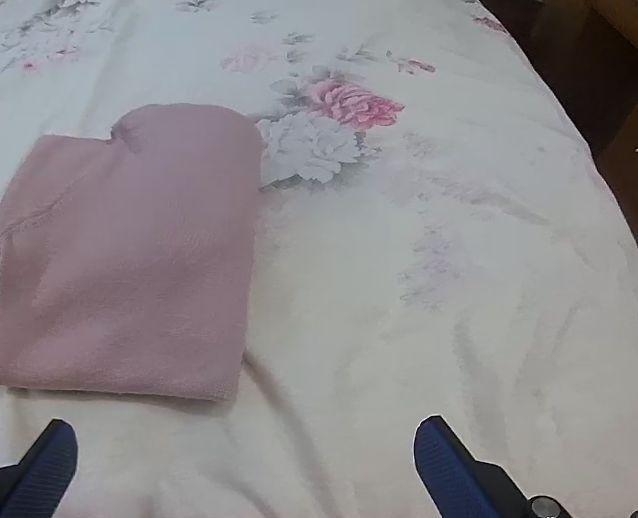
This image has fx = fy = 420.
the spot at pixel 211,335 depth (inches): 11.9
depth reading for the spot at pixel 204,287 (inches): 12.2
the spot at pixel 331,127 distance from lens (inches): 18.9
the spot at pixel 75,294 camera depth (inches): 11.0
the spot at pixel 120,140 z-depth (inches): 14.3
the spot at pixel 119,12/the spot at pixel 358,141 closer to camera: spot at pixel 358,141
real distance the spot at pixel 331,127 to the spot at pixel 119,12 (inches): 20.9
